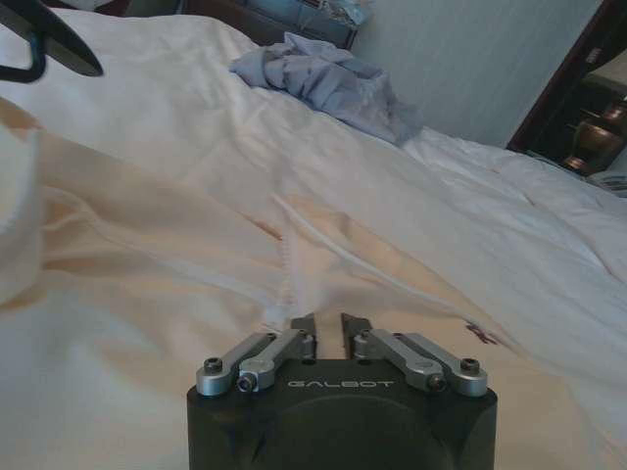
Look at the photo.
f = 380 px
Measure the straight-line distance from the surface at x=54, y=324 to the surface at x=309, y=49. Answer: 92.5 centimeters
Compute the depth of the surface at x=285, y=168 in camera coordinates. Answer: 45.6 centimeters
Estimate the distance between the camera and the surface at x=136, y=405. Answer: 15.9 centimeters
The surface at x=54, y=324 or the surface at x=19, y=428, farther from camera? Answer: the surface at x=54, y=324
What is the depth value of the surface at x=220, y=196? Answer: 34.1 centimeters
